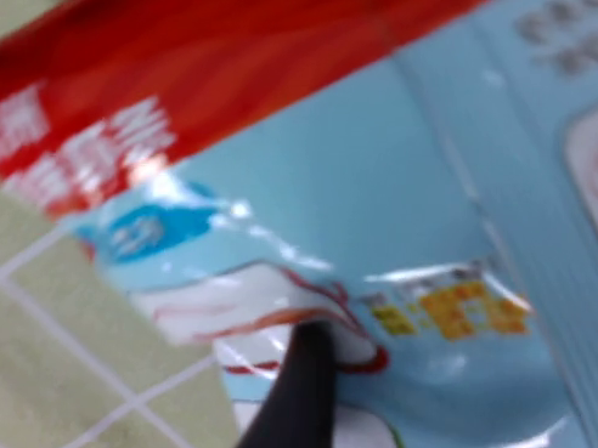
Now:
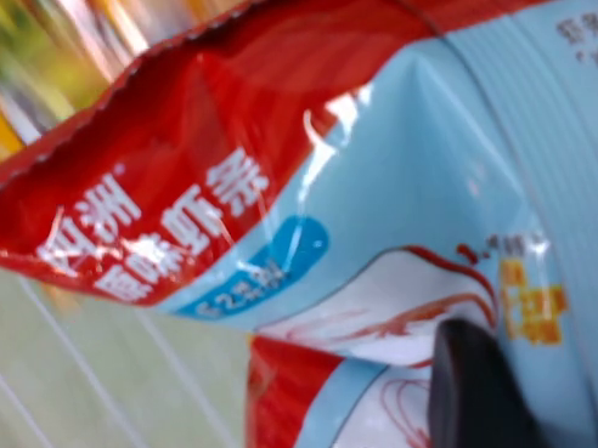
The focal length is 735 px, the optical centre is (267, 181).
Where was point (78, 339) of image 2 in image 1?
out of view
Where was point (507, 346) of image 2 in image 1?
moved
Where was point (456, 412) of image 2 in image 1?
on the gripper
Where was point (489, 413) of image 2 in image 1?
on the gripper
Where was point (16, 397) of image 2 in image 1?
out of view
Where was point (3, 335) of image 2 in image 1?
out of view
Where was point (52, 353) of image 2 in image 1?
out of view
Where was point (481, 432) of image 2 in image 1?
on the gripper
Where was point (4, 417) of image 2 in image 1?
out of view
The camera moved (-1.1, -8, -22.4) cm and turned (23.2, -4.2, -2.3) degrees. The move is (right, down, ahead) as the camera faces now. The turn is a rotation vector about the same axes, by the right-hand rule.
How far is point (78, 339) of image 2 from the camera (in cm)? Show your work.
In image 1: out of view, so can't triangulate
Estimated depth ≈ 38.6 cm
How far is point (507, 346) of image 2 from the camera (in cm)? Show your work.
In image 1: it moved, so can't triangulate
Estimated depth ≈ 10.1 cm
